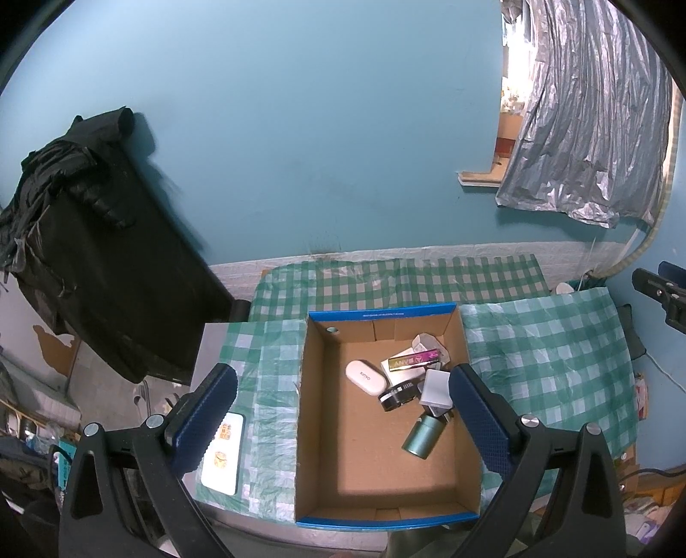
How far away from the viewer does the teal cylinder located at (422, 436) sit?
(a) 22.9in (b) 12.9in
b
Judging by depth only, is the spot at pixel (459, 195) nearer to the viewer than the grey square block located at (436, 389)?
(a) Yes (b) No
b
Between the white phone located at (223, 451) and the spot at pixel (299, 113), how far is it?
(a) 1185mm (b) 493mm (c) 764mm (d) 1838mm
c
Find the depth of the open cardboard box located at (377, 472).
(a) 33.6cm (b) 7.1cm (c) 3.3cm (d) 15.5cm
a
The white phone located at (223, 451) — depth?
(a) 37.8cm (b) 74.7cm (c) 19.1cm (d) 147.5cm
a
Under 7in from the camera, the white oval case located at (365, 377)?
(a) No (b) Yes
a
